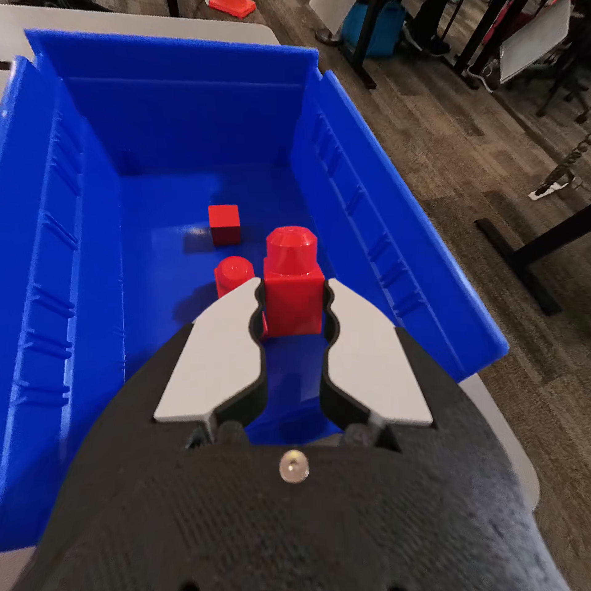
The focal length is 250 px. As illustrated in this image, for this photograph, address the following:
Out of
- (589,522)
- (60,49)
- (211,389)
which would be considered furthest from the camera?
(589,522)

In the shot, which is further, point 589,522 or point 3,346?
point 589,522

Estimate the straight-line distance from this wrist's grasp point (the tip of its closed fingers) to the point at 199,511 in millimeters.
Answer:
112

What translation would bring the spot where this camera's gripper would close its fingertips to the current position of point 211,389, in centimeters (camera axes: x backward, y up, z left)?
(7.5, -3.4, 2.3)

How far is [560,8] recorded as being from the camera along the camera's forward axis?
167.9 cm

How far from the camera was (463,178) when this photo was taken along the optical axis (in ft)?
4.95

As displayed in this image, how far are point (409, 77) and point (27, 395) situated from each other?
280.5 centimetres

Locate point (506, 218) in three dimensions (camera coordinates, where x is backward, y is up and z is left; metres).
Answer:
(-1.402, 0.436, -1.191)

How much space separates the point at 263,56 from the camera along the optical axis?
0.690ft

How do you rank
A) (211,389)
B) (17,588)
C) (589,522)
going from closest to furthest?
(17,588) < (211,389) < (589,522)

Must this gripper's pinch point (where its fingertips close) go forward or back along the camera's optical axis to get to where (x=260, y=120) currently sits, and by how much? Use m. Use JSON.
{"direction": "forward", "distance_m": 0.106}

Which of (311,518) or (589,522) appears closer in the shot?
(311,518)

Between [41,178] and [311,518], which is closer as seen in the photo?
[311,518]

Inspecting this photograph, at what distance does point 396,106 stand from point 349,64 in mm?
566

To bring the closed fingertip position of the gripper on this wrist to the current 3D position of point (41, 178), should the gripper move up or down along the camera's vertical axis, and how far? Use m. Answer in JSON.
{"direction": "up", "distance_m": 0.060}

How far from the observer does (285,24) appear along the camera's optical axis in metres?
2.08

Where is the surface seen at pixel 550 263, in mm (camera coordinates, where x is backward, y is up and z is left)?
(-1291, 168, -1326)

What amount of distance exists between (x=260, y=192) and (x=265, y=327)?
178 millimetres

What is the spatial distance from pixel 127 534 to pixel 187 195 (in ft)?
0.88

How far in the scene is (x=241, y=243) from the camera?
237mm

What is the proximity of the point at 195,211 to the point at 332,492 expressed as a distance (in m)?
0.26

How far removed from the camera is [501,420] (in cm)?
20.5

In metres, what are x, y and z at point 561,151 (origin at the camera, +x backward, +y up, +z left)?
(-1.842, 1.071, -1.979)

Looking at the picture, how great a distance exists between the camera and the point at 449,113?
6.025ft

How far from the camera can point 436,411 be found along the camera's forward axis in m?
0.07

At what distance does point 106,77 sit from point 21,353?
21.5 cm

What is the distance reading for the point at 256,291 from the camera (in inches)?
4.53
